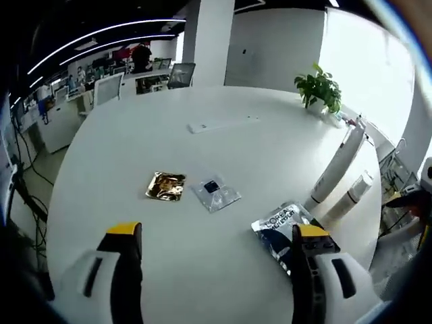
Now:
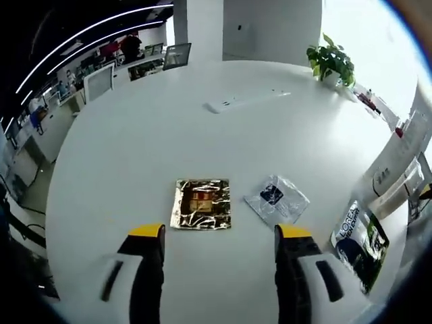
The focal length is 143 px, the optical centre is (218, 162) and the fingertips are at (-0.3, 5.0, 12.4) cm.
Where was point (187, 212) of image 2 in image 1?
[157, 189]
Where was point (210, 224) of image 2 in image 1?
[166, 197]
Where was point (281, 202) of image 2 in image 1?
[217, 192]
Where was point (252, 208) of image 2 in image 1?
[196, 193]
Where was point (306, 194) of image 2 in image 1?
[241, 192]
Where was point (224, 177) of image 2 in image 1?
[184, 173]
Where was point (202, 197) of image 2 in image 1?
[168, 182]
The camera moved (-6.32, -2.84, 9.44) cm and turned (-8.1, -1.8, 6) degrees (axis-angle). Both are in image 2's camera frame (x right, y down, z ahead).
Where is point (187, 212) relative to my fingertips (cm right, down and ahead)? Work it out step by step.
In image 1: (157, 189)
Lens distortion: small
Corrected for the turn = (157, 189) rotated by (8.1, 1.8, -6) degrees = (165, 174)
Shift in y = 174 - 212 = -38 px
Pixels from centre = 174 - 162 = 12 px
Depth = (focal length · move down - pixels from centre · move ahead) / shift = (143 · (-2.84) - 12 · 9.44) / (-38) = (-406.12 - 113.28) / (-38) = -519.4 / (-38) = 13.7 cm
Right of the camera ≈ -3.1 cm
Down from the camera ≈ 5.1 cm
Offset = (right, down, depth) - fingertips = (-3.1, 5.1, 13.7) - (-0.3, 5.0, 12.4) = (-2.8, 0.1, 1.3) cm
Would the fingertips close on that exact spot? maybe
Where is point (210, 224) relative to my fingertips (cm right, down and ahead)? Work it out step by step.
In image 1: (166, 197)
Lens distortion: small
Corrected for the turn = (166, 197) rotated by (8.1, 1.8, -6) degrees = (175, 181)
Shift in y = 181 - 224 = -43 px
Pixels from centre = 181 - 162 = 19 px
Depth = (focal length · move down - pixels from centre · move ahead) / shift = (143 · (-2.84) - 19 · 9.44) / (-43) = (-406.12 - 179.36) / (-43) = -585.48 / (-43) = 13.6 cm
Right of the camera ≈ -0.9 cm
Down from the camera ≈ 6.4 cm
Offset = (right, down, depth) - fingertips = (-0.9, 6.4, 13.6) - (-0.3, 5.0, 12.4) = (-0.6, 1.4, 1.2) cm
Would the fingertips close on that exact spot? maybe
